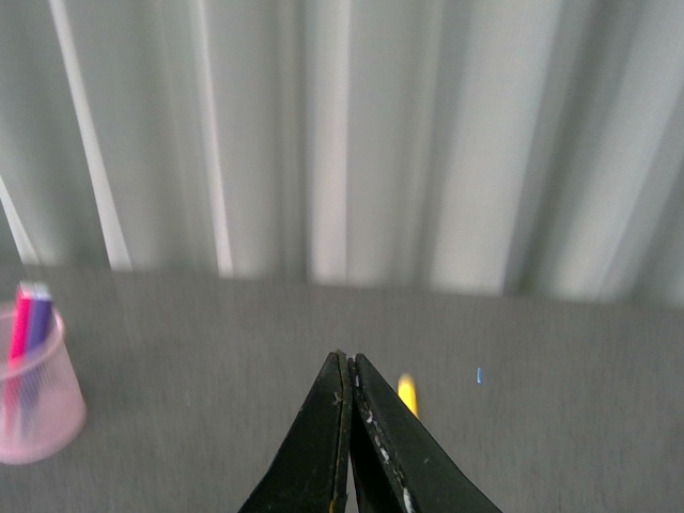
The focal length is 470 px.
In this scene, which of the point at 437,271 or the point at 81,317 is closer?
the point at 81,317

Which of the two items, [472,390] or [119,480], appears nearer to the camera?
[119,480]

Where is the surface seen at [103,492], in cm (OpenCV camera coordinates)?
(-19.0, 18.7, 34.9)

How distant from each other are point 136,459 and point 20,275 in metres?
0.416

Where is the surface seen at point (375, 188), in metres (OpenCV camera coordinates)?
(0.040, -0.084, 0.587)

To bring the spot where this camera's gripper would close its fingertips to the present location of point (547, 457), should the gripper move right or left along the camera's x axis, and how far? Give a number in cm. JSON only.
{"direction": "right", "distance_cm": 17.1}

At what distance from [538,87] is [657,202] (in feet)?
0.715

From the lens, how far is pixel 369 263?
64.0cm

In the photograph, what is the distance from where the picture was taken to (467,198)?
588mm

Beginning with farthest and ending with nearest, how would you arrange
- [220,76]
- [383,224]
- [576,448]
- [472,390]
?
[383,224], [220,76], [472,390], [576,448]

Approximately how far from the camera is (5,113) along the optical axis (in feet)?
1.834

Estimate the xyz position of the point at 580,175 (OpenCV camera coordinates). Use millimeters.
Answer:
(282, -96, 585)

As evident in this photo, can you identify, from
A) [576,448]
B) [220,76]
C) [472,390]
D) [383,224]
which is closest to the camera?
[576,448]

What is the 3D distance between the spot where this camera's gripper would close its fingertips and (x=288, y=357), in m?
0.407

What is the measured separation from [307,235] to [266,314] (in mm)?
135

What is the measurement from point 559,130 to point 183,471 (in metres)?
0.538

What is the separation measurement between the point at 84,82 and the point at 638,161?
63.2 cm

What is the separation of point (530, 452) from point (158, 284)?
0.479 meters

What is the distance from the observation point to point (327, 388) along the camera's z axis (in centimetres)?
8.4

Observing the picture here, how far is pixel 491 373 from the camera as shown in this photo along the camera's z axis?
0.485 m

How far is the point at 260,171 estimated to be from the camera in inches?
23.18

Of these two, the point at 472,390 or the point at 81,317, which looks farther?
the point at 81,317

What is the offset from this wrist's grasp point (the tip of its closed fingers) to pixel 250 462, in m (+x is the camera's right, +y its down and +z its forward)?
(-0.075, 0.146, 0.278)

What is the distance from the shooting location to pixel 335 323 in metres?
0.552

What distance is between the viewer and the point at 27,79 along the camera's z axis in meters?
0.558

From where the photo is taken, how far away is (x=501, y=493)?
0.367 meters

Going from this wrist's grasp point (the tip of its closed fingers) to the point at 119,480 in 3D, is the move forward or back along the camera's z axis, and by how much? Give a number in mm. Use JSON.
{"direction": "forward", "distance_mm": 258}
